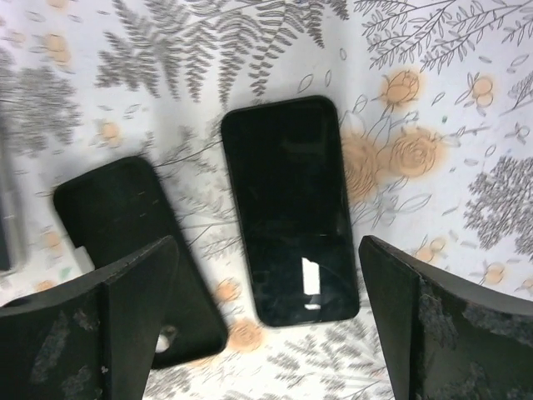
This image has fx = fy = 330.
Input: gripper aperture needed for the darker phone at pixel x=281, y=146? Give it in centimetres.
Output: 6.8 cm
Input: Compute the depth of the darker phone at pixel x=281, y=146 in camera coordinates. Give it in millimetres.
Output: 196 mm
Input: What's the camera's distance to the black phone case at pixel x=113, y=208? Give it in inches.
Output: 8.7 in
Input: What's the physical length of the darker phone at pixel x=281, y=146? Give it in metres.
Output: 0.145 m
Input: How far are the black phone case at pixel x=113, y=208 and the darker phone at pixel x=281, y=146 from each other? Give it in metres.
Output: 0.123 m
